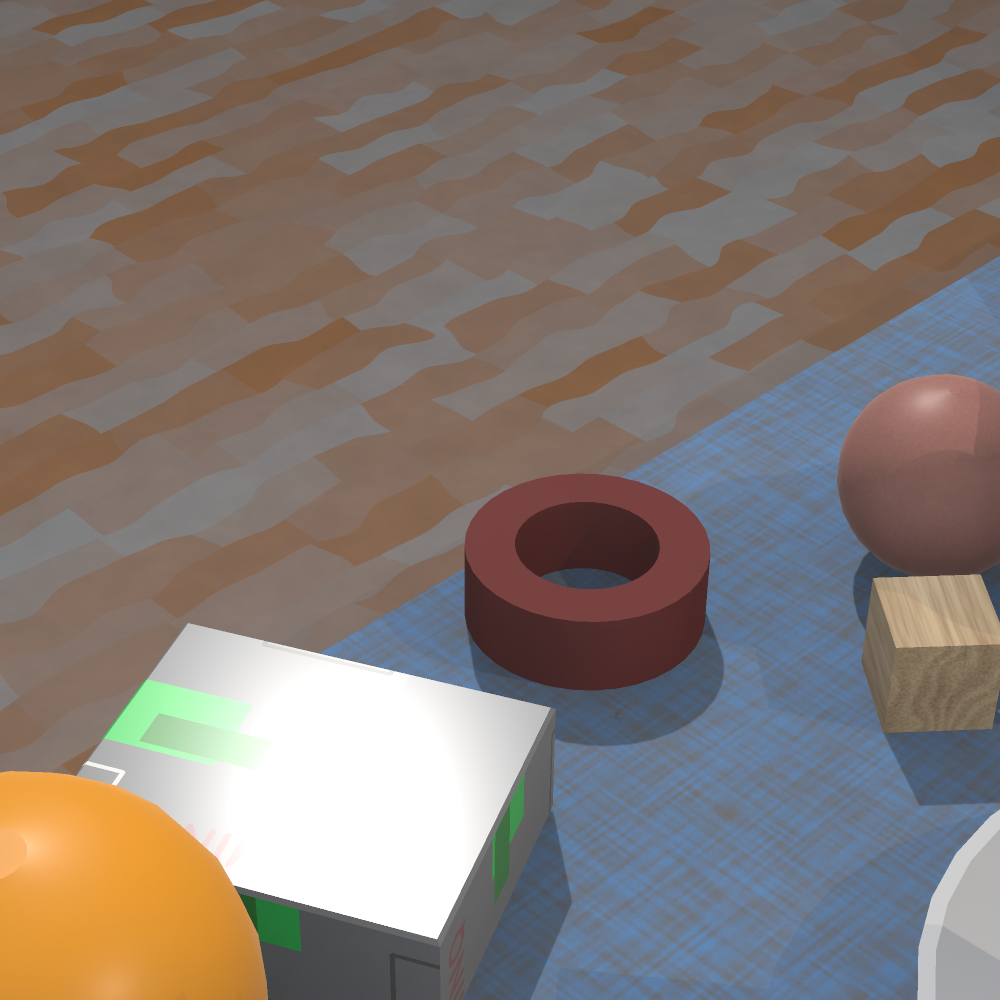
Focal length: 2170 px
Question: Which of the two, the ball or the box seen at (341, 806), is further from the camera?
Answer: ball

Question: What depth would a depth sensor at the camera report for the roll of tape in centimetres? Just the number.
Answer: 45.6

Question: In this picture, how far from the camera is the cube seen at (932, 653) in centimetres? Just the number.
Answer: 44.4

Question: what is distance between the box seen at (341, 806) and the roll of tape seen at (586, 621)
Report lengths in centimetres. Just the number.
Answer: 8.1

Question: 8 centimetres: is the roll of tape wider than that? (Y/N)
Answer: N

